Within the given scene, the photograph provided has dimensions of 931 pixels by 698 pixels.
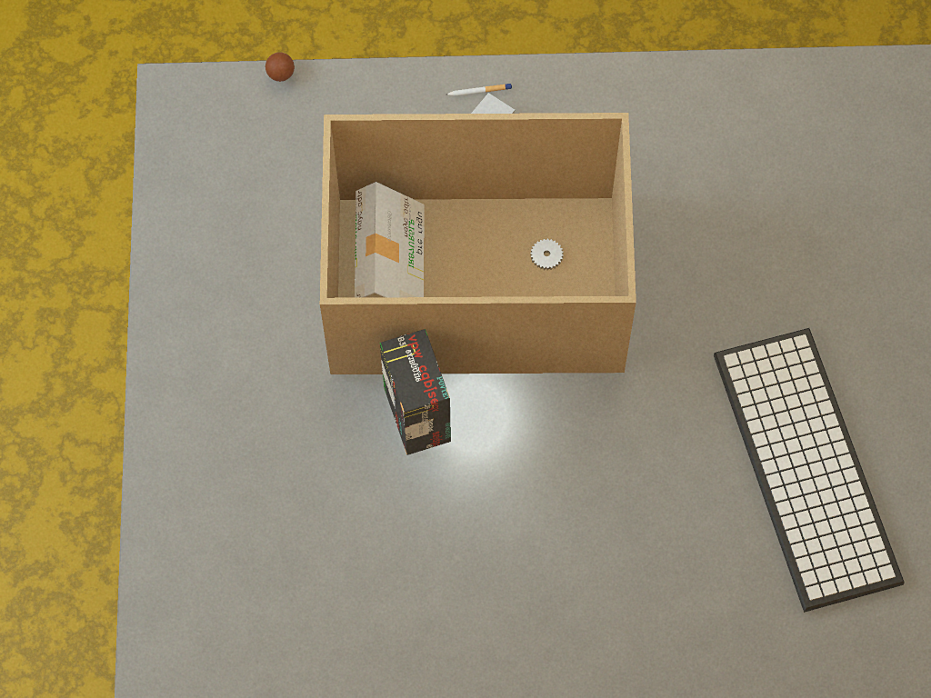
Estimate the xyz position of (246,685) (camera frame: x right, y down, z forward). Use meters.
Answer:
(-0.267, 0.411, 2.692)

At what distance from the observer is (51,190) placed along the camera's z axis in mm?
3759

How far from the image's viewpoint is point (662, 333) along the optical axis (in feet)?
9.437

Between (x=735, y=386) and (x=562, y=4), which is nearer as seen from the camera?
(x=735, y=386)

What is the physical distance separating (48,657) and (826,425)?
1331mm

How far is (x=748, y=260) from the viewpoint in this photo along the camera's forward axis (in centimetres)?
291.7

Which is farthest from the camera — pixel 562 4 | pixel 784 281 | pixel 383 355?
pixel 562 4

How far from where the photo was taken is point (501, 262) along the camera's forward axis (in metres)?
2.914

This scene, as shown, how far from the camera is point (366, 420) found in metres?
2.829

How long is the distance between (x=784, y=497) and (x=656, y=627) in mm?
232

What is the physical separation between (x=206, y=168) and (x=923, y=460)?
102.0cm

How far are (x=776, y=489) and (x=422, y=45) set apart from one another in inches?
54.57

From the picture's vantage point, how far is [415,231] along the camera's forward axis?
2.892m

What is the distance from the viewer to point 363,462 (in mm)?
2807

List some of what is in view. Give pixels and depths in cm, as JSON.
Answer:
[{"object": "gear", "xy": [546, 260], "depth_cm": 290.7}, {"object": "ball", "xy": [279, 66], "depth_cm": 299.2}]

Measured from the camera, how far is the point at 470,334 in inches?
107.73

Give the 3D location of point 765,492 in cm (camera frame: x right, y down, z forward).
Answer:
(37.7, 18.0, 277.5)

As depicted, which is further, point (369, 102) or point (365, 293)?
point (369, 102)
